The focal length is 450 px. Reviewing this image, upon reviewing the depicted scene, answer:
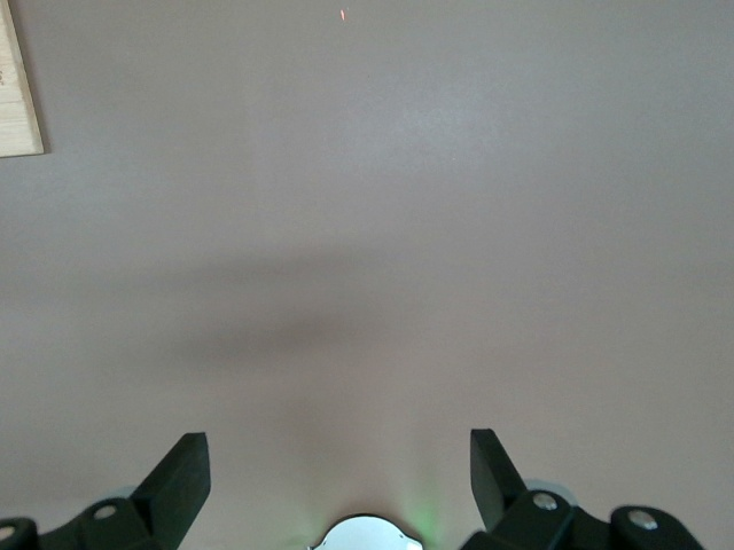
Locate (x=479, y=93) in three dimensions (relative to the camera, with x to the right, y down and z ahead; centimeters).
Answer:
(14.6, -24.3, 58.5)

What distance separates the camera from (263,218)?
61.9 cm

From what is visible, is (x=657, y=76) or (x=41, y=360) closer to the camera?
(x=657, y=76)

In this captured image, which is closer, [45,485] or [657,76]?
[657,76]

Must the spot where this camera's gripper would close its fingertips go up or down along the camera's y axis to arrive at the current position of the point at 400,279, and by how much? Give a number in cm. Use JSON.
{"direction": "up", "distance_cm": 5.7}

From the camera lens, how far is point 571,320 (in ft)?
2.147

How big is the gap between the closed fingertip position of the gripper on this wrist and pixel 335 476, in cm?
60.6

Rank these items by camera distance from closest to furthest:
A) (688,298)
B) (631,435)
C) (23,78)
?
(23,78), (688,298), (631,435)

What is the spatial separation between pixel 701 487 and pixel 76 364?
100.8cm

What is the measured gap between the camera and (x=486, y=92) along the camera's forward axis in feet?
1.918

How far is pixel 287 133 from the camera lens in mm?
594

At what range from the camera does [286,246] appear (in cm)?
62.8

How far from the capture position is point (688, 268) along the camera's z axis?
638 millimetres

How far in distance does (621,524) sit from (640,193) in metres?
0.636

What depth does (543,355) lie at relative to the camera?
2.187ft

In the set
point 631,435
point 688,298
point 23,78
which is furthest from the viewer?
point 631,435

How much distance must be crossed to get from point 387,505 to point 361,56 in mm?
679

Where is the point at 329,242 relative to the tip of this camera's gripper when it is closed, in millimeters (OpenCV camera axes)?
(-46, -108, 463)

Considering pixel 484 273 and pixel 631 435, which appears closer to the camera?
pixel 484 273

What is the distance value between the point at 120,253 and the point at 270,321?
0.759 feet

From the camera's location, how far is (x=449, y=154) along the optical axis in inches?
23.69

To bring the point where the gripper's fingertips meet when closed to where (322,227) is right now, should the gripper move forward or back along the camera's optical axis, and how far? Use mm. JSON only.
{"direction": "forward", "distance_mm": 458}

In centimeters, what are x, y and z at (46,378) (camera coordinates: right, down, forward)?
(-49.3, 15.5, 66.9)

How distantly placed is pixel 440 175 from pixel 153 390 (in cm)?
53.4

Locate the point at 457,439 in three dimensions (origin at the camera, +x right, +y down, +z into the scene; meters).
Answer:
(0.137, 0.256, 0.696)

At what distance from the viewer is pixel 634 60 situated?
1.894 feet

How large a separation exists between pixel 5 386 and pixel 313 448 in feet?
1.574
